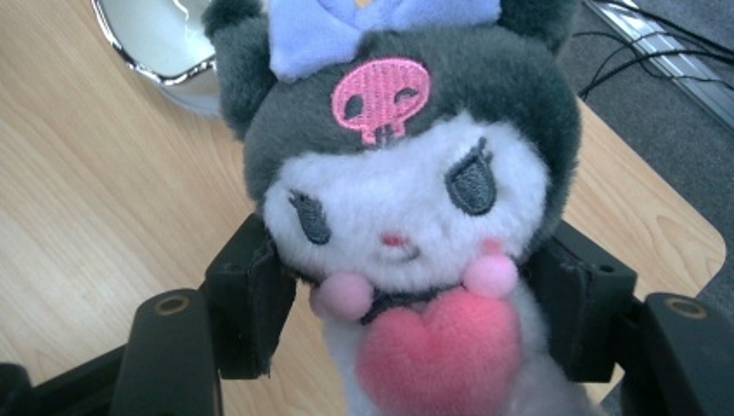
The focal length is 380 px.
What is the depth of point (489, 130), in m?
0.065
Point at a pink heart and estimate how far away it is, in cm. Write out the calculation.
Location: (438, 354)
Edges: (360, 351), (518, 351)
Span in pixels = 518 − 360 = 158 px
True span ≈ 2.9 cm
Depth = focal length × true span / span in pixels = 380 × 2.9 / 158 = 7.0 cm
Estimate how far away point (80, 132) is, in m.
0.334
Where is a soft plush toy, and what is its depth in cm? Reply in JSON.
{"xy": [399, 101], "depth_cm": 6.5}
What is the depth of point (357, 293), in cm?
7.4
